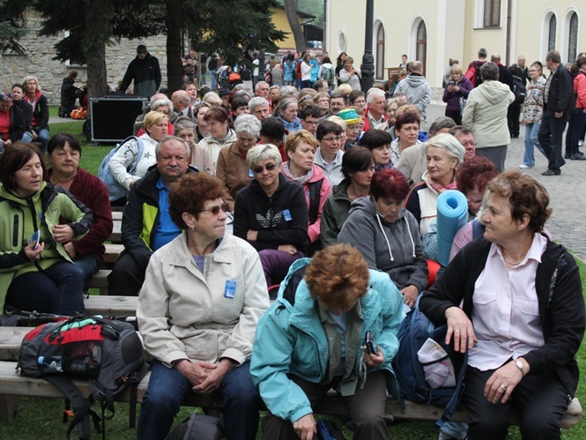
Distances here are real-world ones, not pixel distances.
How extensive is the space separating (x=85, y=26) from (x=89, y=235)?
15907mm

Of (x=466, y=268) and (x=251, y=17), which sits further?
(x=251, y=17)

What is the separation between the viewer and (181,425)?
13.8 feet

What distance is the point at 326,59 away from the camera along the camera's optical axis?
30.1 meters

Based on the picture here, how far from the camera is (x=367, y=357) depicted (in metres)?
4.23

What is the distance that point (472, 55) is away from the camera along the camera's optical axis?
39827 millimetres

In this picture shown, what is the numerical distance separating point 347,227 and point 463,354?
1.50m

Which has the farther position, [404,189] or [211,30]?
[211,30]

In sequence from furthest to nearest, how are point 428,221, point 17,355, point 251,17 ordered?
point 251,17, point 428,221, point 17,355

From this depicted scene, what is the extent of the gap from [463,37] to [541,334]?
37847mm

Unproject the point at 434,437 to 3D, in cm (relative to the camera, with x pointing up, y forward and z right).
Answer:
(-134, 520, 87)

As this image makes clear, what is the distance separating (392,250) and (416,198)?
0.80 m

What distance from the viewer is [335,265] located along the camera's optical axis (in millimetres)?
4007

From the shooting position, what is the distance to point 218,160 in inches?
332

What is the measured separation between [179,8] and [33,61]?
60.8ft

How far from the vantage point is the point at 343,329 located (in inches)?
165

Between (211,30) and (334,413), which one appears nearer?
(334,413)

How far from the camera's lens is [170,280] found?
464cm

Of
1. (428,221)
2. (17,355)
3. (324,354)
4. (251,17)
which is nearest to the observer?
(324,354)

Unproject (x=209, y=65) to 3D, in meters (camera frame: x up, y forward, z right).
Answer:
(8.59, 47.25, -4.66)

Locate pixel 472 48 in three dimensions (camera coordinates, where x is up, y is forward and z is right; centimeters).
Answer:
(804, 3964, 841)

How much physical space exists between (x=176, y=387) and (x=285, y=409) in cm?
65

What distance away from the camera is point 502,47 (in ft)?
120
